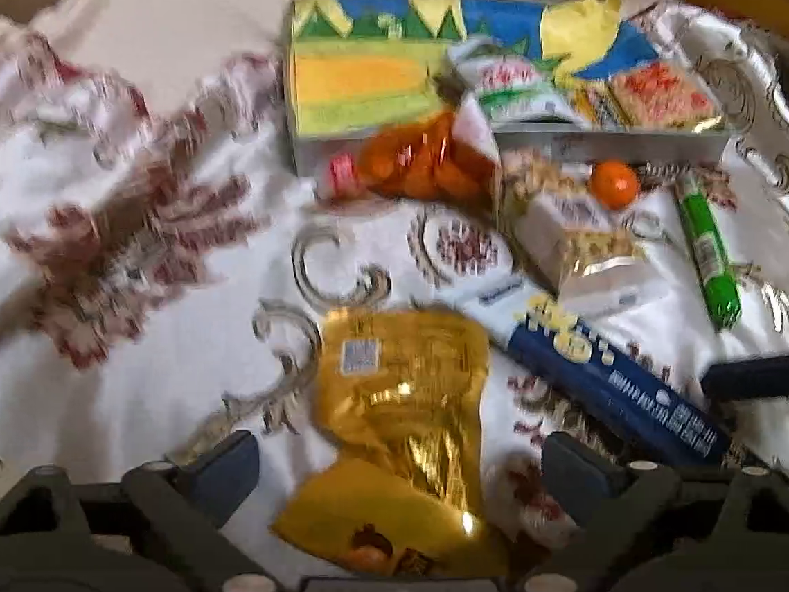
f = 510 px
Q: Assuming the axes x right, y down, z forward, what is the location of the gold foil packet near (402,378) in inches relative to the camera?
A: (0.0, 0.8, 6.8)
